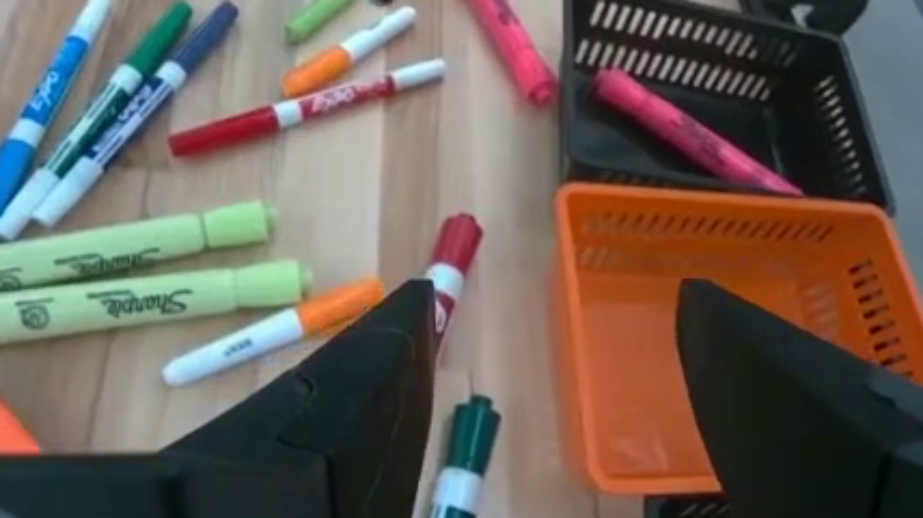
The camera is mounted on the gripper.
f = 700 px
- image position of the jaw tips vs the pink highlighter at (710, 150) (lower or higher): lower
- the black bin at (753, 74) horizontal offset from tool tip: right: 13.4 centimeters
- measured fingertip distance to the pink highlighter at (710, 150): 27.0 centimeters
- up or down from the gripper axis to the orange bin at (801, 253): down
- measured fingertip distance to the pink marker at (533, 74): 25.8 centimeters
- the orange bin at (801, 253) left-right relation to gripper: right
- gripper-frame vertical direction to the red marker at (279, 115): down
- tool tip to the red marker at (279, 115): 23.6 centimeters
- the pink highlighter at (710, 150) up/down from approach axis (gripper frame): down: 5.5 centimeters
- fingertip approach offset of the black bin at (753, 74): 28.5 centimeters
